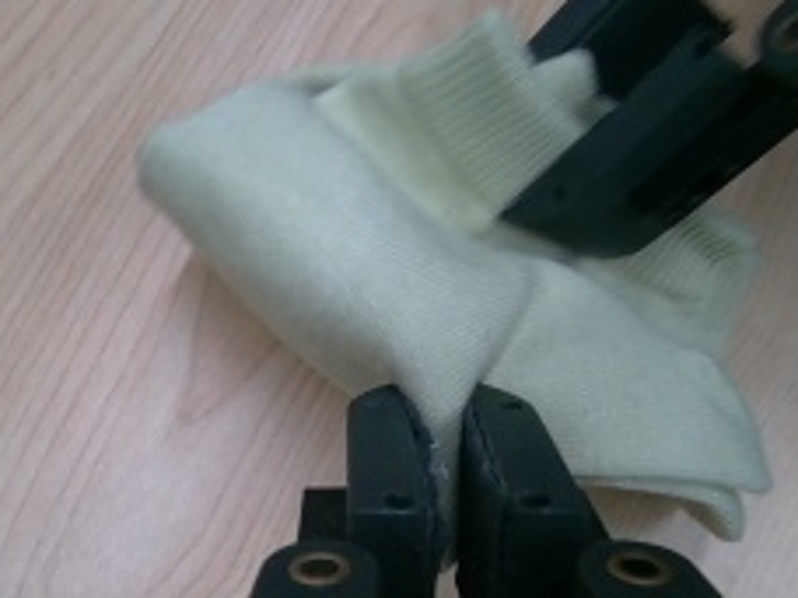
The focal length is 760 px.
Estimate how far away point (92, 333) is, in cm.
14.2
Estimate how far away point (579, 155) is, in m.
0.104
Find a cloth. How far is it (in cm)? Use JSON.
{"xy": [334, 183], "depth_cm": 9.5}
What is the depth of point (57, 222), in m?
0.146
